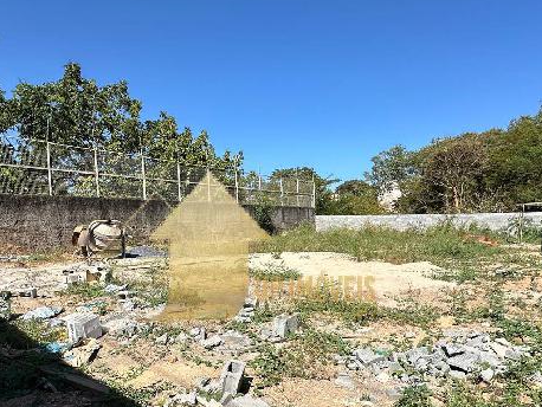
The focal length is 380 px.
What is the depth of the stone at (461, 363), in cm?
341.0
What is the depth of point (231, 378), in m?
3.084
